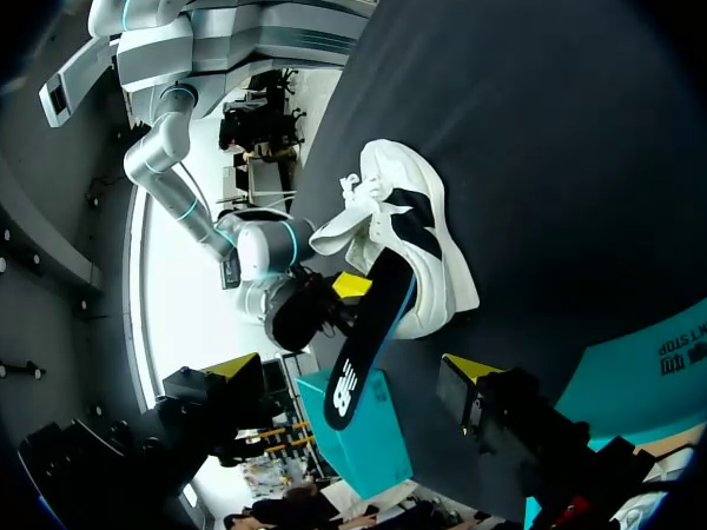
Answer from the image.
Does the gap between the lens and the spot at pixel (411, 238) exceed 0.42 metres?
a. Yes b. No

b. No

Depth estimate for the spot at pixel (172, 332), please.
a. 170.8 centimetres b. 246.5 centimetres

b. 246.5 centimetres

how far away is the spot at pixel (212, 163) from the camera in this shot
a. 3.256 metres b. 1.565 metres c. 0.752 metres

a. 3.256 metres

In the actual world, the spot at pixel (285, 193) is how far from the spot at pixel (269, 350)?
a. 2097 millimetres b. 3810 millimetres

a. 2097 millimetres

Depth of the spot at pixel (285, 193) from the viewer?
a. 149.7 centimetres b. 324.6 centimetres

b. 324.6 centimetres

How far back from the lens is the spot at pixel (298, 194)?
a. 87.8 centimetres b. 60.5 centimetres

a. 87.8 centimetres

